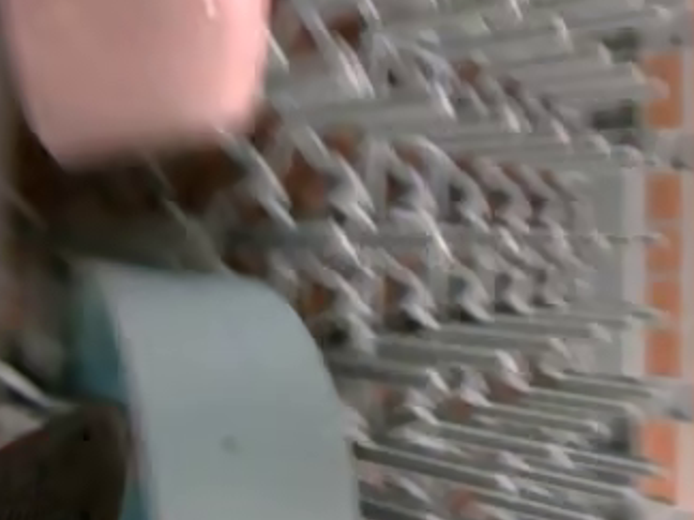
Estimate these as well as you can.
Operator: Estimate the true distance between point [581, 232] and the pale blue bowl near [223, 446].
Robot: about 43.3 cm
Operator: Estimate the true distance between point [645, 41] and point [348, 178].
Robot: about 31.5 cm
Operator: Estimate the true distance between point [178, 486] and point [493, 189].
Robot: about 32.7 cm
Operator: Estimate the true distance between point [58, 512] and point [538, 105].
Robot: about 43.7 cm
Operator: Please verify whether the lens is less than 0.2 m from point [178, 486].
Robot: yes
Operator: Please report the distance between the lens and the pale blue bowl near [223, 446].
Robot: about 15.0 cm
